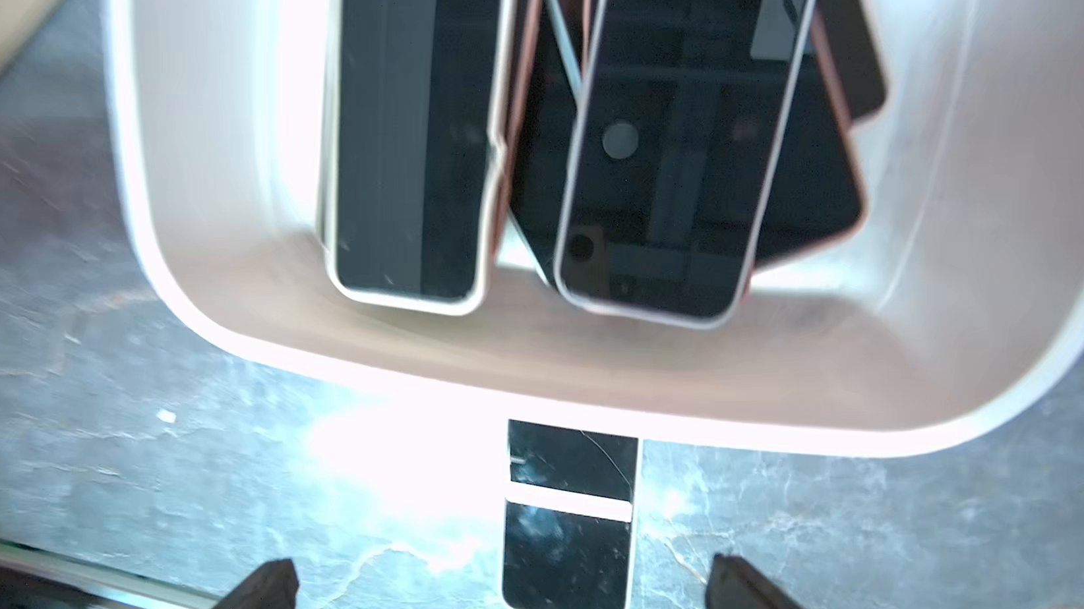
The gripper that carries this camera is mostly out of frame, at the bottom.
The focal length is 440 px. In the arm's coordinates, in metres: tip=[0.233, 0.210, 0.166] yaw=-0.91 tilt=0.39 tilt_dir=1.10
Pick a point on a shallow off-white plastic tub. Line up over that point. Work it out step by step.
Shallow off-white plastic tub: pixel (897, 340)
Where the gripper would land: (547, 401)
Gap right in the image ≈ 0.148 m
Gap up in the image ≈ 0.040 m
Image right, in the arm's axes = (cos(yaw), sin(yaw)) = (cos(-0.91), sin(-0.91)) = (0.614, -0.790)
Image up, in the arm's axes = (-sin(yaw), cos(yaw)) = (0.790, 0.614)
Move = gap right · image right + gap up · image up = 0.148 · (0.614, -0.790) + 0.040 · (0.790, 0.614) = (0.122, -0.092) m
Target = tip + move = (0.233, 0.210) + (0.122, -0.092) = (0.355, 0.118) m
Distance to move = √(0.122² + (-0.092)²) = 0.153 m
Already lined up (within 0.02 m)? 0.153 ≥ 0.02, so no
